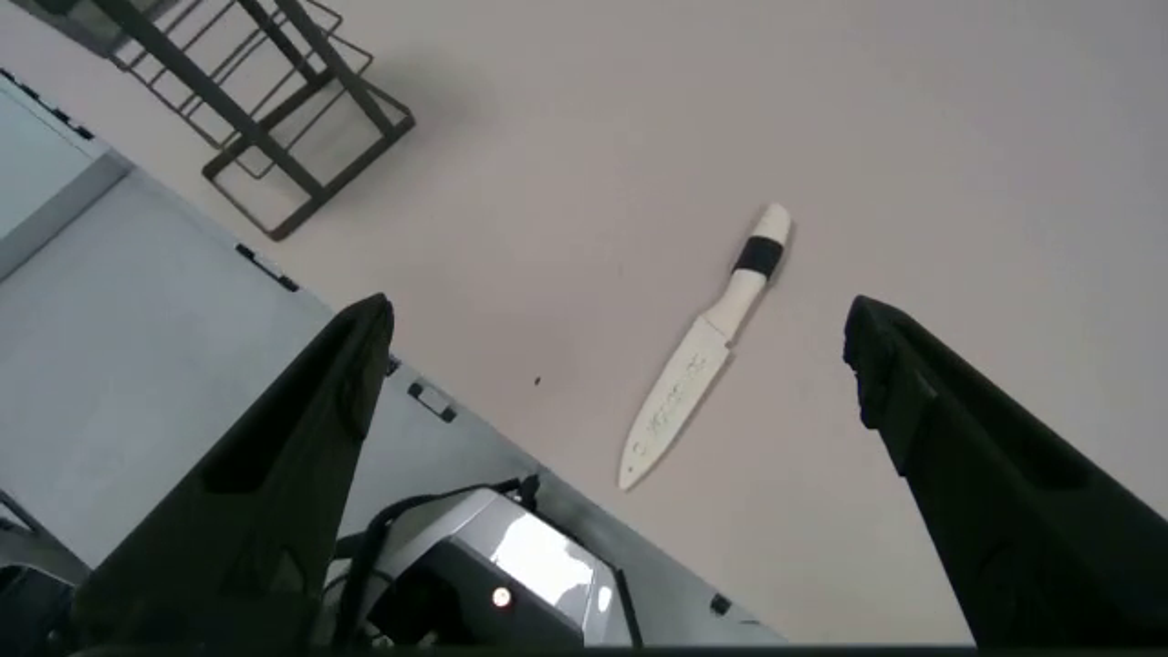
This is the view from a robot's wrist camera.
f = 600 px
Query: Edge to edge, how wide is the knife? No need to be exact. Tell me briefly.
Result: Approximately 1 inch.
Query: How long is the knife please? No need to be exact. Tell me briefly.
Result: Best guess, 7 inches.
Query: What's the distance between the knife at (699, 356) and the handle at (760, 256)? No need to be exact. Tell me briefly.
Result: About 3 inches.
Query: distance from camera to the handle at (760, 256)? No need to be exact. Answer in a sentence.
Result: I'd say 14 inches.
Query: Could you estimate how far the knife is from the camera? No need to be exact. Tell me briefly.
Result: About 13 inches.
